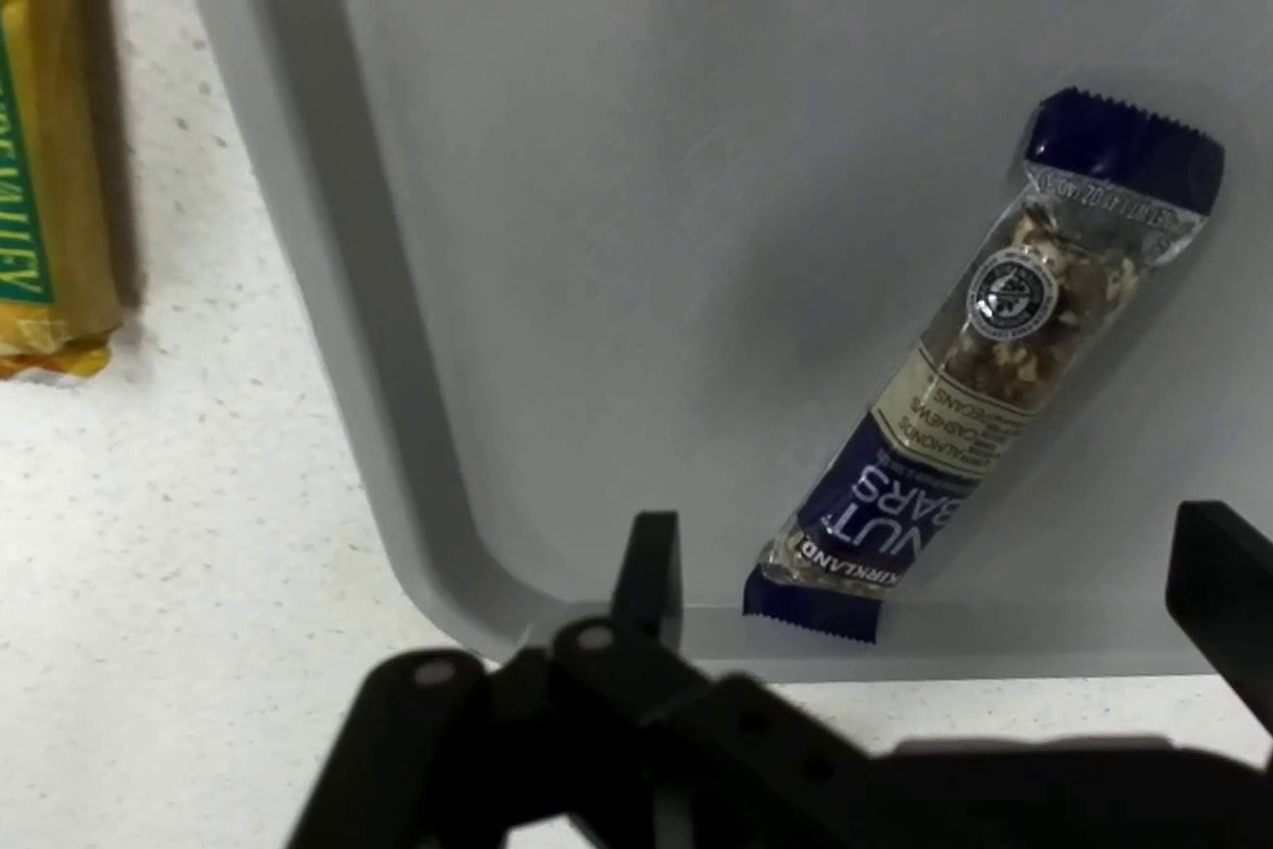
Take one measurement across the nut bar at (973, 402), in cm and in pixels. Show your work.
Actual size ~ 16.1 cm
Opposite edges: (829, 634), (1154, 113)
Size in the image = sqrt((1154 - 829)**2 + (634 - 113)**2) = 614 px
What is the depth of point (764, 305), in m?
0.218
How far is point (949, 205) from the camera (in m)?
0.204
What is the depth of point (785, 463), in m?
0.250
